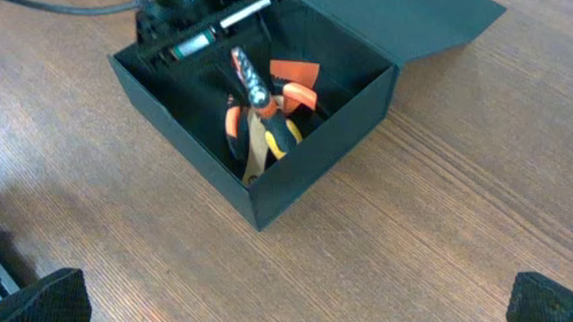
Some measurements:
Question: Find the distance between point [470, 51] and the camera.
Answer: 502 mm

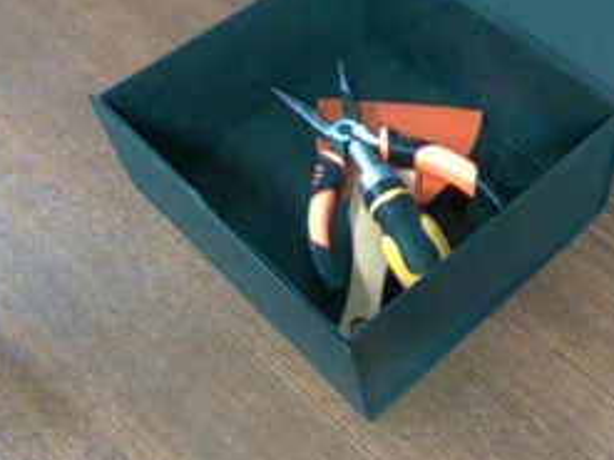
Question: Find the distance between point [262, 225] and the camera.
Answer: 467 mm

